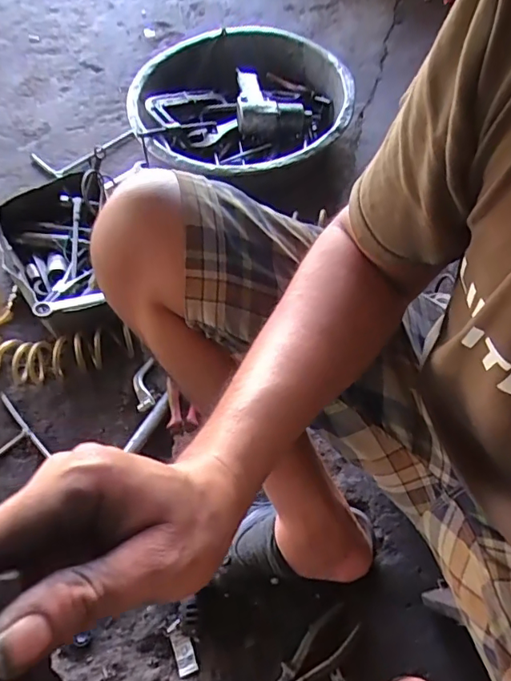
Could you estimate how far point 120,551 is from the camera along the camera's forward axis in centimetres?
20.4

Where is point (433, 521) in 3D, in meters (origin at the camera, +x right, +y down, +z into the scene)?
(0.162, 0.164, 0.460)

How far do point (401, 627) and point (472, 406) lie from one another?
0.48 m

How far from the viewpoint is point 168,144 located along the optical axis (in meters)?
1.06

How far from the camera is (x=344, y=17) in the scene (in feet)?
4.51

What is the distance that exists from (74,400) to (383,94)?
101.7cm

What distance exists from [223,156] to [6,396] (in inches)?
25.71

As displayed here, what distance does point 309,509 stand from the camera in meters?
0.59

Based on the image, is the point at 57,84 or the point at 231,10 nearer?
the point at 57,84

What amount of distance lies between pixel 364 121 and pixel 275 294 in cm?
87.9

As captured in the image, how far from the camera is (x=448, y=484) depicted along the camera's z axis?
449mm

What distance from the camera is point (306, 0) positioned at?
1.45 m

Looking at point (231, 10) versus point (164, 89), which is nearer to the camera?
point (164, 89)

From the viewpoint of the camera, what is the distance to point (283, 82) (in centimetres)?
114.3

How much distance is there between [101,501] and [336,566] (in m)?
0.49

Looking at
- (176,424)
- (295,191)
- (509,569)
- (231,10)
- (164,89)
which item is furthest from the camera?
(231,10)

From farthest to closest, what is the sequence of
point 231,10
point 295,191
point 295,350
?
1. point 231,10
2. point 295,191
3. point 295,350

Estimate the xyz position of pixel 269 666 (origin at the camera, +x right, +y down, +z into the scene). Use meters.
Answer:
(0.018, 0.427, 0.664)

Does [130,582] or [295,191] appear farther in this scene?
[295,191]

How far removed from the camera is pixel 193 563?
0.723ft

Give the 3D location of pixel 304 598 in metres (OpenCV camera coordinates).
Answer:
(0.067, 0.350, 0.690)

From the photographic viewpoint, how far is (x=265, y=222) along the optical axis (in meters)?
0.47

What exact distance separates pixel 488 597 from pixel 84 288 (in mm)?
731
